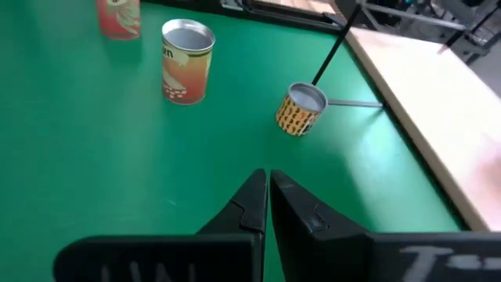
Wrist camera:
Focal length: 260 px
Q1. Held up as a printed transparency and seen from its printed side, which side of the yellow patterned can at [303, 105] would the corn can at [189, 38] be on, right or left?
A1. left

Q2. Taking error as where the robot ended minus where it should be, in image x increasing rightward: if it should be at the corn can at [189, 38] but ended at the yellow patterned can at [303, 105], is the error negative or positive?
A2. positive

